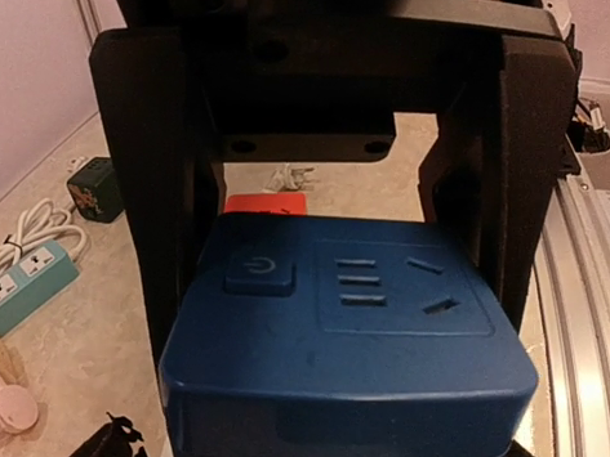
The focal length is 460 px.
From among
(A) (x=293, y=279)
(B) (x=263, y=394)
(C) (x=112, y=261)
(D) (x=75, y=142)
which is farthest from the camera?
(D) (x=75, y=142)

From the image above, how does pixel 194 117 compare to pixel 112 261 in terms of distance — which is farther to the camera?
pixel 112 261

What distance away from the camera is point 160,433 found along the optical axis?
0.289 meters

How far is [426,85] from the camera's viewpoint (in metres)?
0.105

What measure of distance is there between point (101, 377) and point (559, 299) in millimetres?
378

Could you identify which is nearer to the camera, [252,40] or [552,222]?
[252,40]

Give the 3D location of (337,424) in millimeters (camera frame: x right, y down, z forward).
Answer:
(5, 28, 61)

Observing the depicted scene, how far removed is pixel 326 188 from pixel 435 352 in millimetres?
431

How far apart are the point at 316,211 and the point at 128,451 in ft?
1.281

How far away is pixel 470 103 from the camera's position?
0.099 m

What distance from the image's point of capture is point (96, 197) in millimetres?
474

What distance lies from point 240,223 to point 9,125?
0.732 m

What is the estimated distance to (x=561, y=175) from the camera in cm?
45.1

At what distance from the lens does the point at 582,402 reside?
10.17 inches

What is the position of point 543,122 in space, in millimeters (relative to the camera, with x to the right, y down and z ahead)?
(48, -21, 81)

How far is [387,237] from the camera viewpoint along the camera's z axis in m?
0.098

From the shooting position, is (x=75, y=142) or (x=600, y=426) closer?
(x=600, y=426)

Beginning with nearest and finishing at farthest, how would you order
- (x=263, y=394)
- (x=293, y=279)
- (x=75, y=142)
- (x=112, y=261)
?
1. (x=263, y=394)
2. (x=293, y=279)
3. (x=112, y=261)
4. (x=75, y=142)

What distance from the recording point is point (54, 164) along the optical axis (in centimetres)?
65.3

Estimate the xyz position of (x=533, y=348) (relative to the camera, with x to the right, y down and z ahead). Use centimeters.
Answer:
(16.9, 8.9, 30.2)

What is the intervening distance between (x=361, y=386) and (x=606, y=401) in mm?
296

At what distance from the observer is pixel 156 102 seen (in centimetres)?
8.0

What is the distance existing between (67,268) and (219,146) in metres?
0.373
